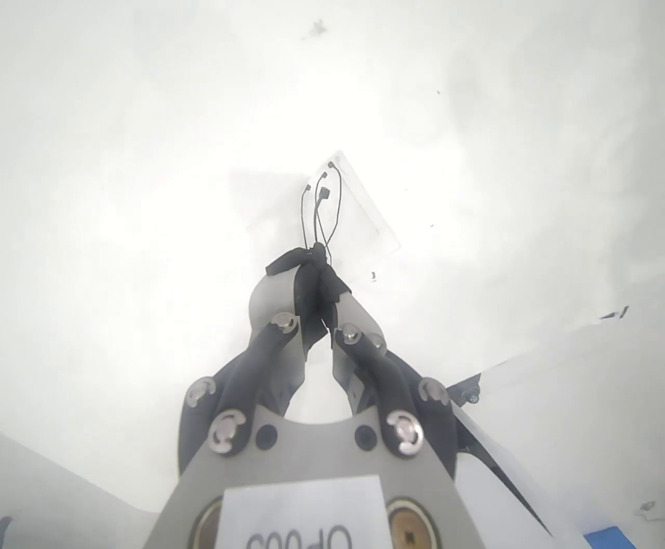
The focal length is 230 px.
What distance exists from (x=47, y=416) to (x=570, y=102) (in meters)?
0.644

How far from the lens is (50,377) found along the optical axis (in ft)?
0.852

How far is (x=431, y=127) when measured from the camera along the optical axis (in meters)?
0.205

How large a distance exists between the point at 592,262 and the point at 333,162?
324 mm

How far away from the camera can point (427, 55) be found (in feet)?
0.610

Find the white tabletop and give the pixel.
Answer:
[130,156]

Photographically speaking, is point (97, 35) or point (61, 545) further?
point (61, 545)

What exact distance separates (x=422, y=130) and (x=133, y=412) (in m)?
0.446

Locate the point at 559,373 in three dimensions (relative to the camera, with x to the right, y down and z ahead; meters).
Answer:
(1.402, 0.589, 1.355)

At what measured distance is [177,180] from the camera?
0.664ft

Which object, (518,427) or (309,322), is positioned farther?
(518,427)

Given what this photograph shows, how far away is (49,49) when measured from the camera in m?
0.165

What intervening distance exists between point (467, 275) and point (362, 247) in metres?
0.128

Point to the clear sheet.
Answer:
(379, 223)

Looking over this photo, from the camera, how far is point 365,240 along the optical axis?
0.774 feet

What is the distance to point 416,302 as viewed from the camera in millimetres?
268

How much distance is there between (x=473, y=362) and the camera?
12.17 inches

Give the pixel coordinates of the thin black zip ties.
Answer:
(323, 194)

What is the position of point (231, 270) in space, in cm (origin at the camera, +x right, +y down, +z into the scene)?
(-8.9, -0.2, 23.5)

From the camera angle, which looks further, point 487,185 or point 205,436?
point 487,185
